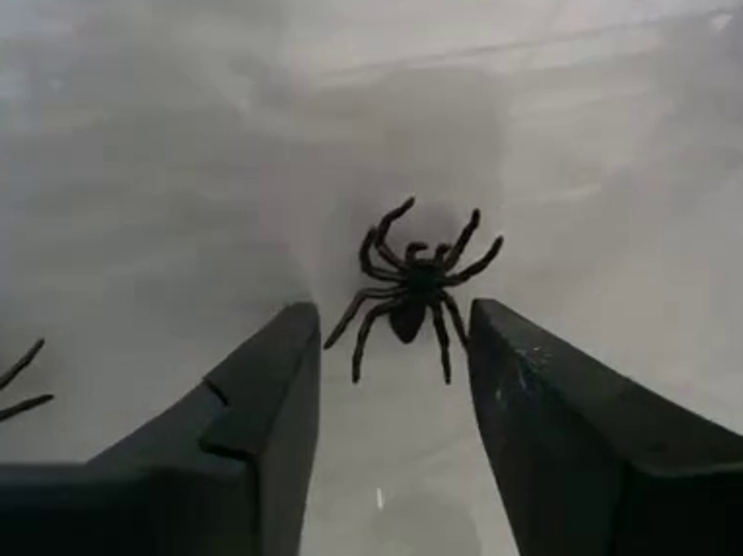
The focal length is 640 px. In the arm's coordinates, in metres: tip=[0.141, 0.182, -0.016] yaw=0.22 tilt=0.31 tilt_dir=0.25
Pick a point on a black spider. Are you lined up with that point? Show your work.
Black spider: at (423, 277)
Where the gripper would land: (407, 337)
Error right in the picture ≈ 0.001 m
Error up in the picture ≈ 0.012 m
Picture right, in the arm's axes = (cos(yaw), sin(yaw)) = (cos(0.22), sin(0.22)) = (0.976, 0.218)
Picture up, in the arm's axes = (-sin(yaw), cos(yaw)) = (-0.218, 0.976)
Move = error right × picture right + error up × picture up = 0.001 × (0.976, 0.218) + 0.012 × (-0.218, 0.976) = (-0.002, 0.012) m
New position = tip + move = (0.141, 0.182) + (-0.002, 0.012) = (0.139, 0.194) m
Length of the move = √((-0.002)² + 0.012²) = 0.012 m
Lined up (within 0.02 m)? 0.012 < 0.02, so yes
